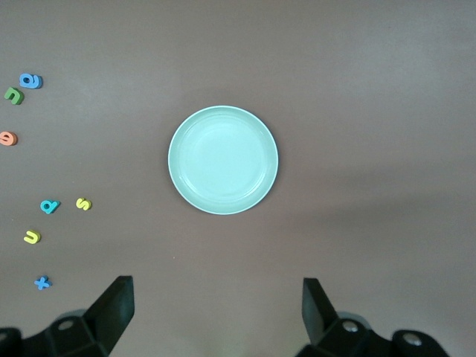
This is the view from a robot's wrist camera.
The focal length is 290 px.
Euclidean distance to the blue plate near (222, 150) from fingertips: 39.1 cm.
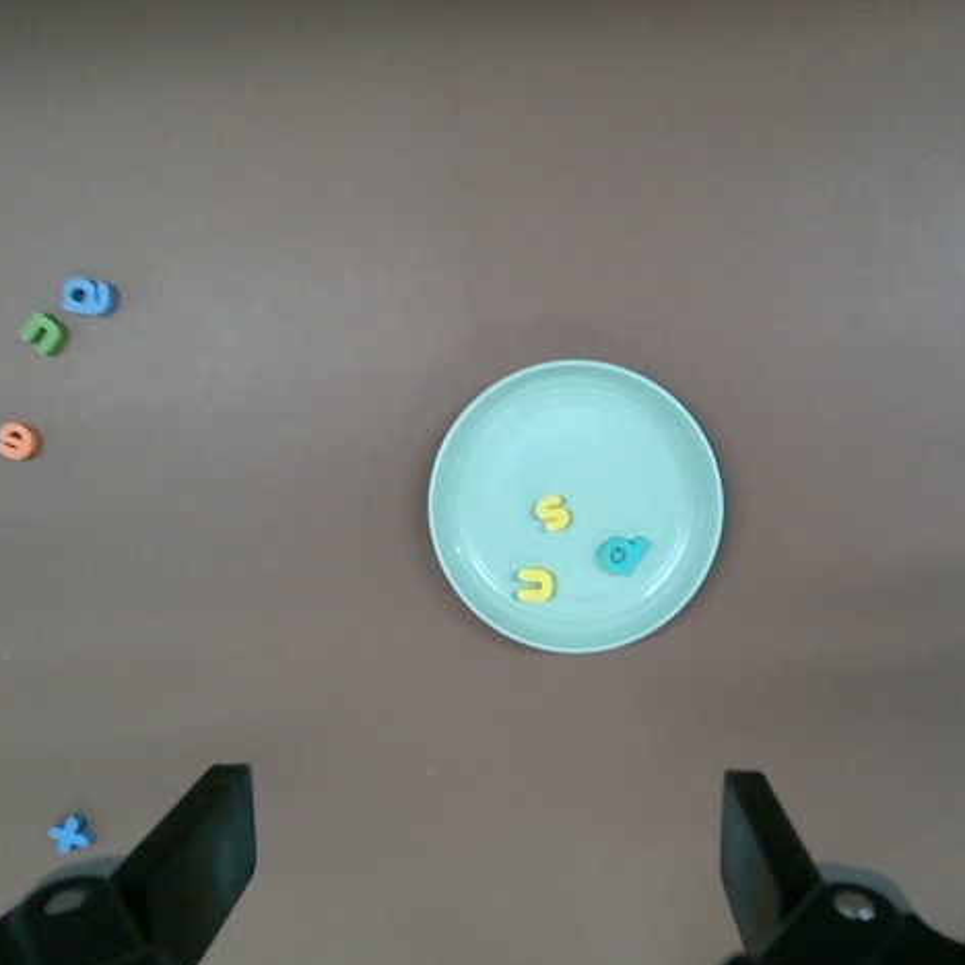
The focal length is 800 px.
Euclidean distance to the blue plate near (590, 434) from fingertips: 40.6 cm.
